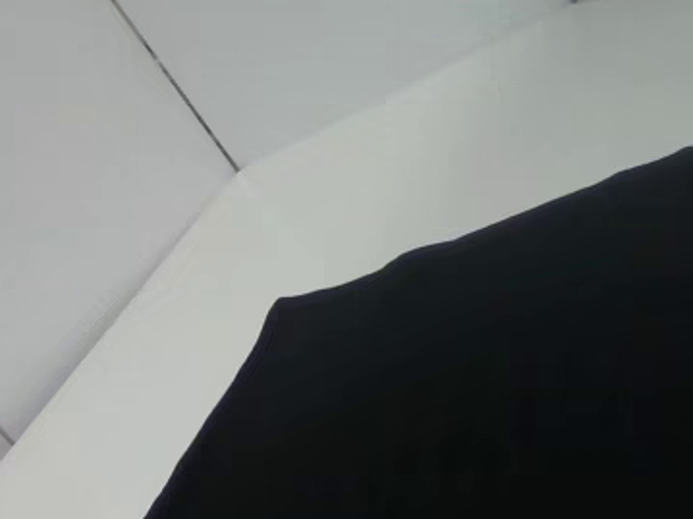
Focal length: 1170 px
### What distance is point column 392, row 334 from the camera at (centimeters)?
67.3

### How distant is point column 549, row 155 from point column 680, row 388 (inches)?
12.2

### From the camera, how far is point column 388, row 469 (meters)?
0.551

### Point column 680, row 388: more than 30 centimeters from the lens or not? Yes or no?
Yes

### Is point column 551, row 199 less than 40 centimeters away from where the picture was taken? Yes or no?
No

